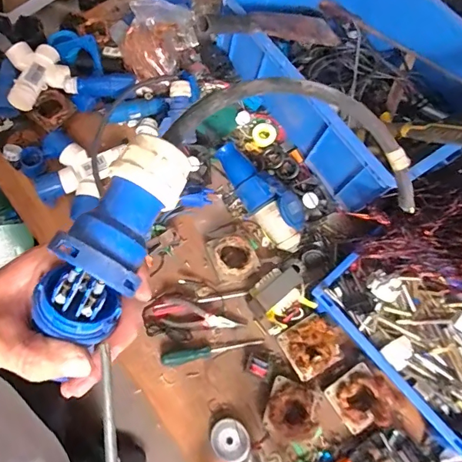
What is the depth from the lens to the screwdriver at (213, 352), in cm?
73.2
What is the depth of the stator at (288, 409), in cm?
68.3
